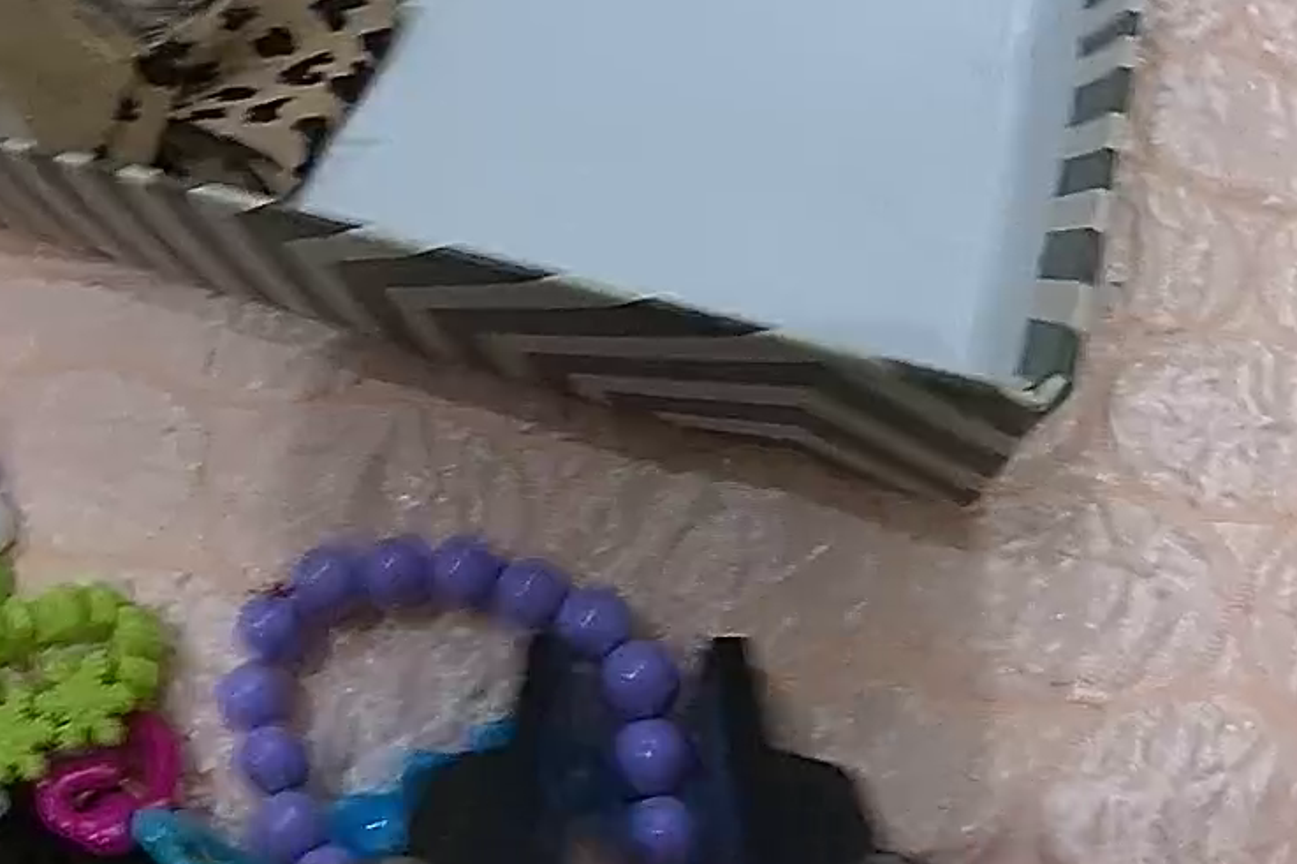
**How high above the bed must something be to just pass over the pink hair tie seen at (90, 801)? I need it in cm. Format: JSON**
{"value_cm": 1.5}

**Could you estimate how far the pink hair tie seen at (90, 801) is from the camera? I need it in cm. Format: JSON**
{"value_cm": 11.4}

